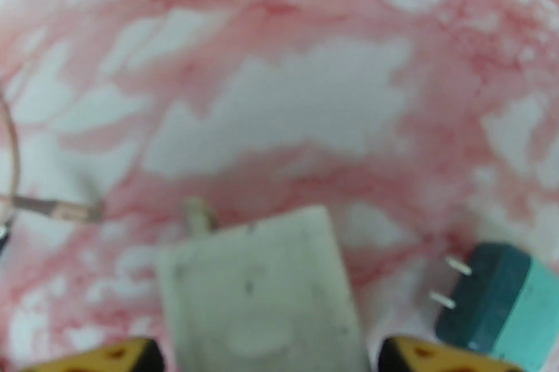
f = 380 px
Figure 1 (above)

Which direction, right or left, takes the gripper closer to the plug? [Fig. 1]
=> Right.
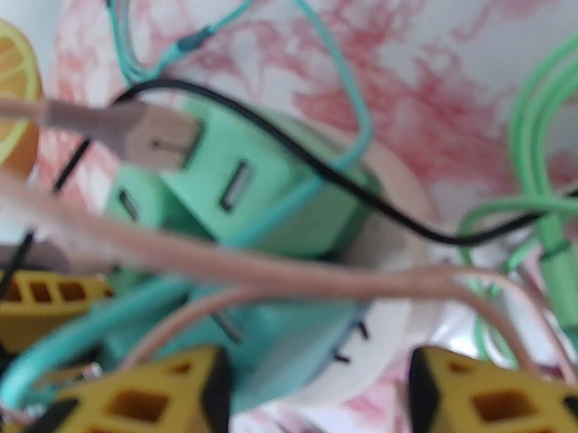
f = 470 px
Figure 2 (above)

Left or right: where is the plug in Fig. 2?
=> Left.
